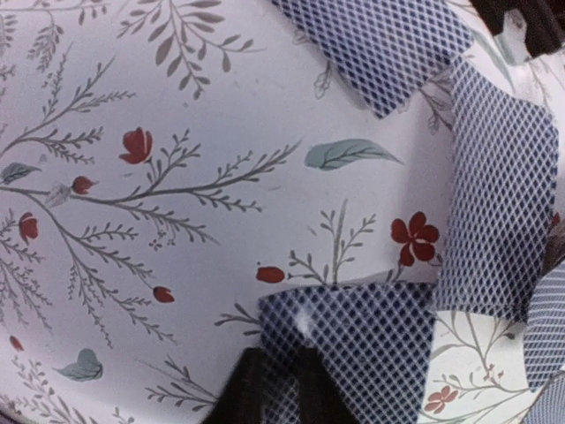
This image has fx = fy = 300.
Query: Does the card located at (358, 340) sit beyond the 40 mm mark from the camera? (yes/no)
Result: Yes
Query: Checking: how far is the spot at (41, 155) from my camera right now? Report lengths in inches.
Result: In camera coordinates, the spot at (41, 155) has a depth of 3.4 in.
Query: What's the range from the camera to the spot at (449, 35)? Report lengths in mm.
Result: The spot at (449, 35) appears at a camera distance of 89 mm.
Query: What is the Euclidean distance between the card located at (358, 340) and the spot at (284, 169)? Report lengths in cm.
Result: As the crow flies, the card located at (358, 340) to the spot at (284, 169) is 6.2 cm.
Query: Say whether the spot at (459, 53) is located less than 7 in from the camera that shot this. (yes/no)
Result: Yes
